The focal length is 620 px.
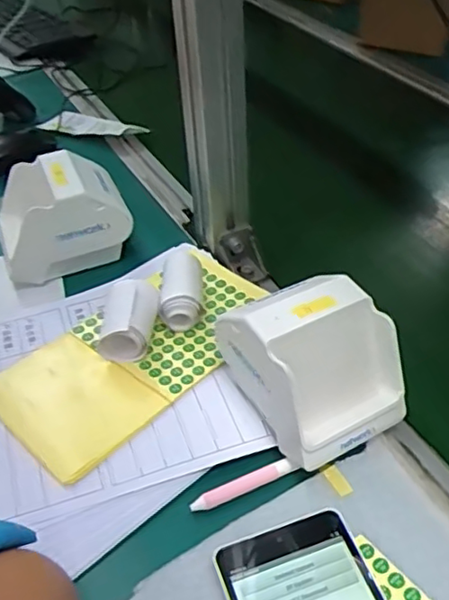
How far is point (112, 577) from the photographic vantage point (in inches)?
14.87

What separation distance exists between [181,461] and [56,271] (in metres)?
0.246

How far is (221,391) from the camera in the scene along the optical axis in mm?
478

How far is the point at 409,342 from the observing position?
0.781 m

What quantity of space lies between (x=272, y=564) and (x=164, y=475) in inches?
3.93

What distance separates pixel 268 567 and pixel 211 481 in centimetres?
8.0

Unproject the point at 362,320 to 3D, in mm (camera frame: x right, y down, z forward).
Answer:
(93, 14, 419)

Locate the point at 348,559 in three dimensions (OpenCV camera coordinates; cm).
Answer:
(7.3, 15.3, 36.2)

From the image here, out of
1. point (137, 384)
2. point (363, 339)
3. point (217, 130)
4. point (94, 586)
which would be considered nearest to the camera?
point (94, 586)

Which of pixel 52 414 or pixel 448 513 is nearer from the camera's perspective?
pixel 448 513

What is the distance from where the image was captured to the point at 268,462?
17.02 inches

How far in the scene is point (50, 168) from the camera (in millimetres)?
576

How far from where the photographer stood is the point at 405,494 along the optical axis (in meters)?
0.413

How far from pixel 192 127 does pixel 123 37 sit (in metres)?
0.746

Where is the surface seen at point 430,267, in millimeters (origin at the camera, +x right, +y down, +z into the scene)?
(268, -43, 805)

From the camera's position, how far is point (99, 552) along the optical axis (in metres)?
0.391

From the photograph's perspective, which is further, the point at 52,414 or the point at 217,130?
the point at 217,130

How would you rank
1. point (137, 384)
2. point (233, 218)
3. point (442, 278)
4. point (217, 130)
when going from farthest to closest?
point (442, 278)
point (233, 218)
point (217, 130)
point (137, 384)

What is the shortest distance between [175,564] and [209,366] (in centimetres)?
15.9

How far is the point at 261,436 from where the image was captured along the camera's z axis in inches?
17.58

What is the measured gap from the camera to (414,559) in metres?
0.382

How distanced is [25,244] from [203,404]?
0.740 ft

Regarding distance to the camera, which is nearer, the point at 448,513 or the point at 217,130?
the point at 448,513
